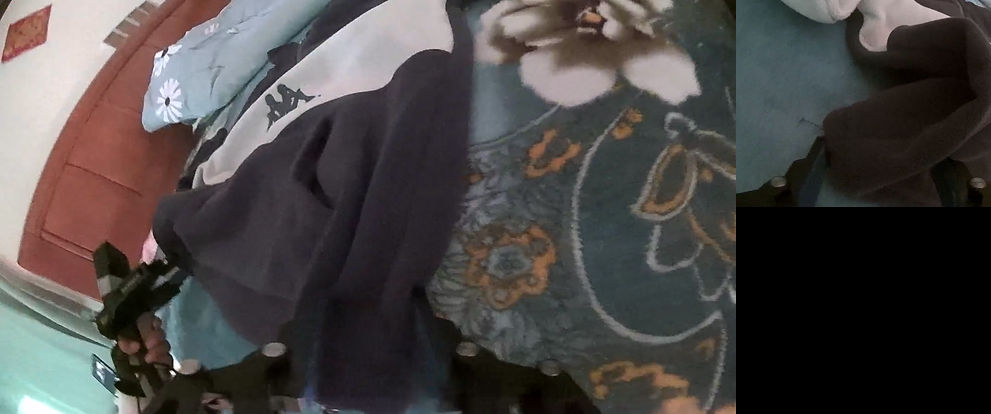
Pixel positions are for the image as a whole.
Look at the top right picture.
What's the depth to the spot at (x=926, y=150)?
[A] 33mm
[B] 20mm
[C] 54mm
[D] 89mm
[D]
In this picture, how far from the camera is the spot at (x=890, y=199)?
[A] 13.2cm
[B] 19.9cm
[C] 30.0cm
[A]
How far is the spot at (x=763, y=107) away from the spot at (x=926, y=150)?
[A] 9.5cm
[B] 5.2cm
[A]
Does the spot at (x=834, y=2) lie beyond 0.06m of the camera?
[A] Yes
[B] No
[A]
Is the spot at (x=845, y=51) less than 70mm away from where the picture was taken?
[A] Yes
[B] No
[B]
